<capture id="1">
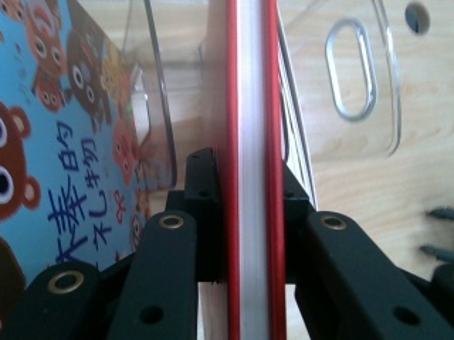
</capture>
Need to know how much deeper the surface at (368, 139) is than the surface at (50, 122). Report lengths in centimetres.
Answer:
28.0
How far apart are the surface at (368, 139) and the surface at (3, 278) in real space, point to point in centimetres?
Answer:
41.4
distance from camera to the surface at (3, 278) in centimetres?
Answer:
8.9
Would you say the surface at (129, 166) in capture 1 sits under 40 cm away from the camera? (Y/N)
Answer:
Y.
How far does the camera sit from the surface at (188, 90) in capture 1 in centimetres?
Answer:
31.9
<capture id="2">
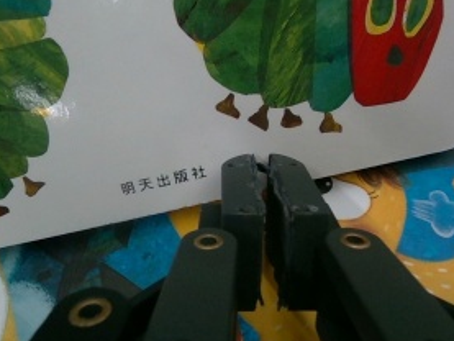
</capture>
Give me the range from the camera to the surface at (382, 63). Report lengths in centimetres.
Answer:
10.1
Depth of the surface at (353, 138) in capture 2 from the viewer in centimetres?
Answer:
10.8
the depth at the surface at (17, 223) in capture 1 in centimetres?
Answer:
10.0
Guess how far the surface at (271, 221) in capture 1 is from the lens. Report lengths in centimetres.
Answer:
7.4
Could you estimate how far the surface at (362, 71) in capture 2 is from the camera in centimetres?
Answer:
10.2
